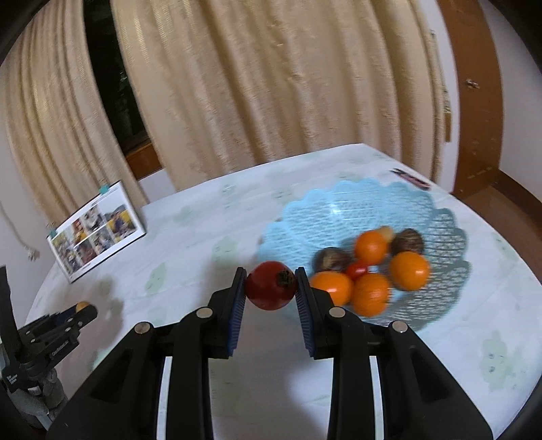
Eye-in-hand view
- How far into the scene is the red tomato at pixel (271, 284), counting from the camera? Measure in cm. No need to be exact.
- 10 centimetres.
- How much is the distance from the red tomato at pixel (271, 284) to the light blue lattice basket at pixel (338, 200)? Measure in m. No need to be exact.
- 0.20 metres.
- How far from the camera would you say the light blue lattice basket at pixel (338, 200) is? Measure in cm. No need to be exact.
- 27 centimetres.
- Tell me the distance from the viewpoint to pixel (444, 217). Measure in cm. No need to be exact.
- 17 centimetres.
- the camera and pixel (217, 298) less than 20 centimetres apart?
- Yes.
